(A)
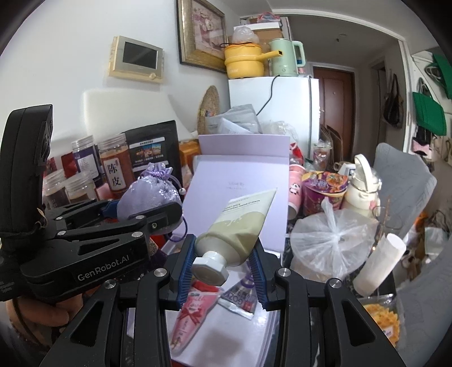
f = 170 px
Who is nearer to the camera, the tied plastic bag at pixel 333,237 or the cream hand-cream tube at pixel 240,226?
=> the cream hand-cream tube
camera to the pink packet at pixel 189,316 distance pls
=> 8.8 inches
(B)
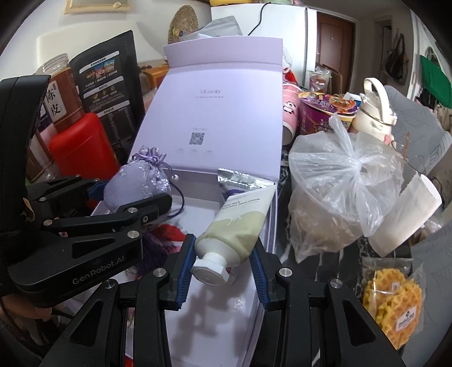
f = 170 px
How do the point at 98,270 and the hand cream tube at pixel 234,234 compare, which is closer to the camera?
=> the point at 98,270
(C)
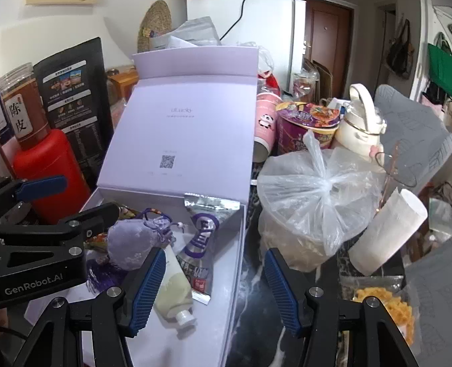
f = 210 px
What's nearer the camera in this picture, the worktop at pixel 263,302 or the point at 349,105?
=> the worktop at pixel 263,302
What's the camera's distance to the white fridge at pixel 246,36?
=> 27.4 inches
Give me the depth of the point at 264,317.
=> 7.6 inches
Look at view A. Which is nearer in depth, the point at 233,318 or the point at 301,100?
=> the point at 233,318
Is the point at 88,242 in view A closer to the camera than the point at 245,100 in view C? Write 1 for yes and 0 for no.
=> 1
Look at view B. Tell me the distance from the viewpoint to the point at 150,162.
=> 6.0 inches
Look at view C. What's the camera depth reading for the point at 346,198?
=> 7.6 inches
